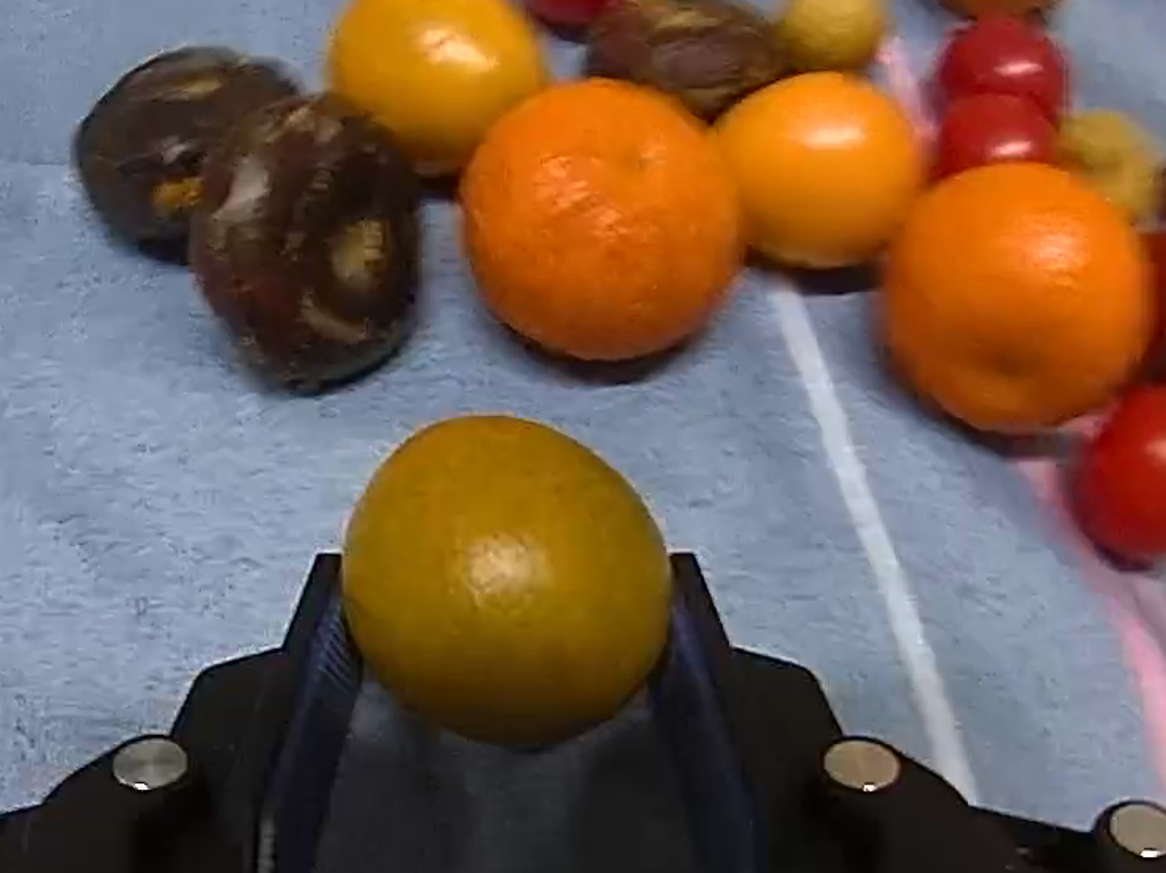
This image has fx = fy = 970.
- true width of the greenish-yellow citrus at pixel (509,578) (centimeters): 3.8
